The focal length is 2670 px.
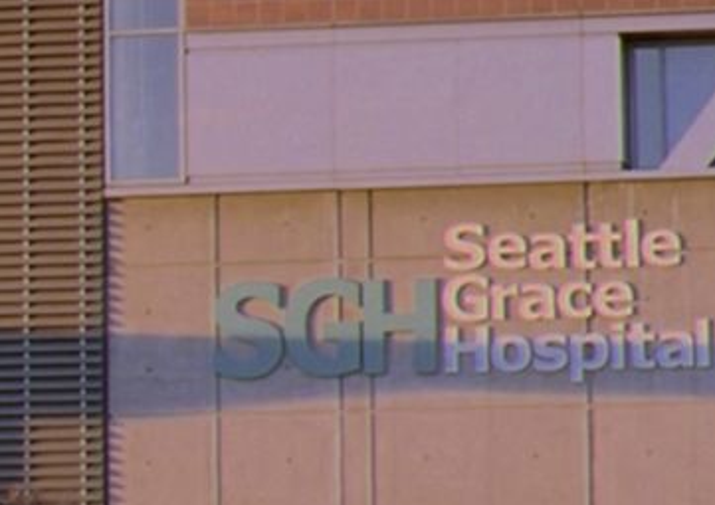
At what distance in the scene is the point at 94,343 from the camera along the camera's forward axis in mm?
31126

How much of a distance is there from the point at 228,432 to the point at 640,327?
192 inches

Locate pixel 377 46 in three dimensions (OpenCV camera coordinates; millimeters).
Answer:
(226, -2350, 30631)

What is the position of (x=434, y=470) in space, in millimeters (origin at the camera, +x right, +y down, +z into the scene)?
(884, 2491, 30500)

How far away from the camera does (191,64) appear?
30.9 meters

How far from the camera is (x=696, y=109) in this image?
1214 inches

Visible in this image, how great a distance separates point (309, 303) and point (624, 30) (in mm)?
4763

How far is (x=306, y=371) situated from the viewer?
30.8 metres

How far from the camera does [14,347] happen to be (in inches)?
1228

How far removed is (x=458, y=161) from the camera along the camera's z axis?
100 ft

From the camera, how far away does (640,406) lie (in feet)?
99.7

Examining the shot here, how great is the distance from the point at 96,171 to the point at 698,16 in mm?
7179

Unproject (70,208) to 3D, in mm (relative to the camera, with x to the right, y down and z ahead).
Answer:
(-3364, -510, 31308)

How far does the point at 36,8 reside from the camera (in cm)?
3161

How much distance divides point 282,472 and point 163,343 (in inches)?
81.0

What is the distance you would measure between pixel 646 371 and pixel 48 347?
6.95 meters

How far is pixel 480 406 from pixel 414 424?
2.55 feet

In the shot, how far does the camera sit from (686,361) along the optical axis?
30372 millimetres
